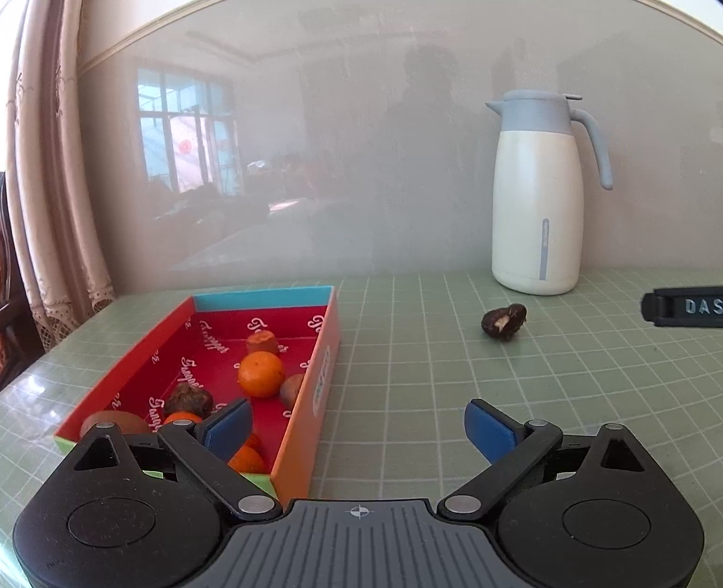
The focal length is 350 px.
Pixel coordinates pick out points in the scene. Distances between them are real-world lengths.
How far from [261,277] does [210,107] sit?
0.304 meters

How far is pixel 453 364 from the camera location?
292mm

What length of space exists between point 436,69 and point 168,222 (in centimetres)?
50.9

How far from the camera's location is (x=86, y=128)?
0.499 metres

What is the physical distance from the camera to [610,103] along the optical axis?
0.390 m

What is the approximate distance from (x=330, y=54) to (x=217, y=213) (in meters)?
0.313

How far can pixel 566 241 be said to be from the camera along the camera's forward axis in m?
0.369

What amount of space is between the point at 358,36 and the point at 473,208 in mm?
312

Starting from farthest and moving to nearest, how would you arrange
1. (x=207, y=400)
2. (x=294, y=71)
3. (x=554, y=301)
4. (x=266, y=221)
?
(x=266, y=221)
(x=294, y=71)
(x=554, y=301)
(x=207, y=400)

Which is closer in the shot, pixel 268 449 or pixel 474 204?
pixel 268 449

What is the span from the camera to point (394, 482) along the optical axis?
0.184 meters

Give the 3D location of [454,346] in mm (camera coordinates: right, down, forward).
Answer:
(87, 48, 320)

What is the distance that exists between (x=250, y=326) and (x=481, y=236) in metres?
0.354

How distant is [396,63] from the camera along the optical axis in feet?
1.405

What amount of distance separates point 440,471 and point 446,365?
0.115 metres

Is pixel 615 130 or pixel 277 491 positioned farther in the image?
pixel 615 130

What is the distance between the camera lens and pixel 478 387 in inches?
10.16

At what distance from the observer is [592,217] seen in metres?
0.462

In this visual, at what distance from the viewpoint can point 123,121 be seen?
0.492 m

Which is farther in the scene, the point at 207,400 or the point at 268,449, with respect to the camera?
the point at 207,400

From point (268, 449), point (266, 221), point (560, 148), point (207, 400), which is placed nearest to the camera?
point (268, 449)

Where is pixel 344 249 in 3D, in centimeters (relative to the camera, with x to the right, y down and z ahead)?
(-2.6, -6.8, 53.9)

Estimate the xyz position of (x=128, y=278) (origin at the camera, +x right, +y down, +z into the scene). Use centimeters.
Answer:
(-47.5, -4.0, 60.6)
